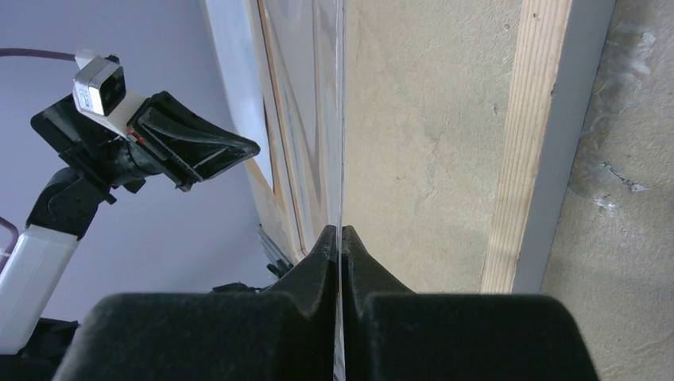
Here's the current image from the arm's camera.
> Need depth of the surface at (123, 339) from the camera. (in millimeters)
The range from the camera to the surface at (123, 339) is 31 millimeters.
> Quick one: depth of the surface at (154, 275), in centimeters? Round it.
The estimated depth of the surface at (154, 275) from the camera is 81 centimeters.
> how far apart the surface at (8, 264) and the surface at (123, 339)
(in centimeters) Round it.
The 3D distance between the surface at (8, 264) and the surface at (123, 339) comes to 53 centimeters.
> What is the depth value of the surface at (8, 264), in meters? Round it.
The estimated depth of the surface at (8, 264) from the camera is 0.40 meters.
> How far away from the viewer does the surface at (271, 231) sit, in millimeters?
In camera coordinates, the surface at (271, 231) has a depth of 754 millimeters.
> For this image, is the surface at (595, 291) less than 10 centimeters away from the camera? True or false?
false
